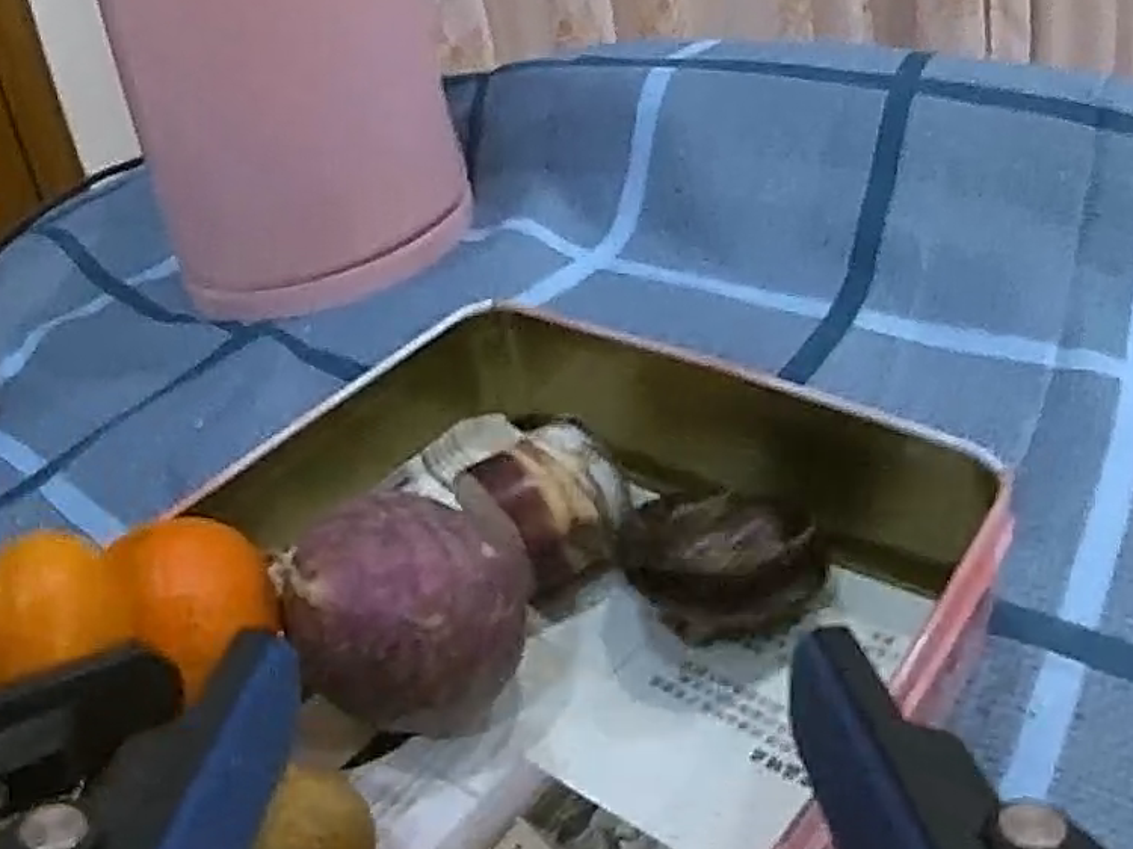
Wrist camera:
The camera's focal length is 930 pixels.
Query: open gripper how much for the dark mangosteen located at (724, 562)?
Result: 0.043 m.
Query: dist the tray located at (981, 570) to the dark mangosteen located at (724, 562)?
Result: 0.053 m.
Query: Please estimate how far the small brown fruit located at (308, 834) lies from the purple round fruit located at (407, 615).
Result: 0.044 m.
